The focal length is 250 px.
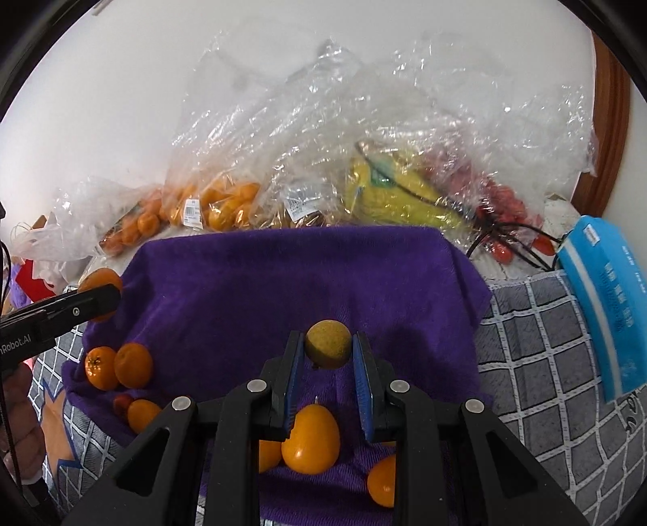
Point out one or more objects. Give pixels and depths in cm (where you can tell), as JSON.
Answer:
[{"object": "grey checked cloth", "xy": [545, 364]}, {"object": "small yellow-green round fruit", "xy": [327, 343], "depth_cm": 11.1}, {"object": "blue tissue pack", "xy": [607, 307]}, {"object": "towel", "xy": [282, 283], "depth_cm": 21.3}]

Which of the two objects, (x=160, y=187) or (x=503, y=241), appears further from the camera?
(x=160, y=187)

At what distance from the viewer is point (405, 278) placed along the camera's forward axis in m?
0.18

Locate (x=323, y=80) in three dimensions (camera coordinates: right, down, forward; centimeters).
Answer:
(-0.5, -21.7, 21.4)

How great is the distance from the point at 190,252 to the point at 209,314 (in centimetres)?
7.8

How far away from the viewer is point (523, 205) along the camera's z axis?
0.649ft

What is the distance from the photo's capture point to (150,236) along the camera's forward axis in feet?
1.06

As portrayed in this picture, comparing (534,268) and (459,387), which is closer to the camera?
(459,387)

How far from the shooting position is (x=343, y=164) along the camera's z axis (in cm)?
22.9

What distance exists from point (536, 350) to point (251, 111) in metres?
0.37

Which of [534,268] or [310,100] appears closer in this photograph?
[534,268]

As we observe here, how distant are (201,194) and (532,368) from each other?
0.39m

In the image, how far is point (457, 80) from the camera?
155 millimetres

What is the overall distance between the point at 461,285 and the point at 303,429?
0.453 feet

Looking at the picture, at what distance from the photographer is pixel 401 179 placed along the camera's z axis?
0.701 ft

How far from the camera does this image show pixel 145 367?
0.15 metres

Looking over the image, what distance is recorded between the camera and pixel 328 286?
20.3cm

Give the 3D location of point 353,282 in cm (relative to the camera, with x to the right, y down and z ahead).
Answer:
(2.0, 0.6, 20.1)
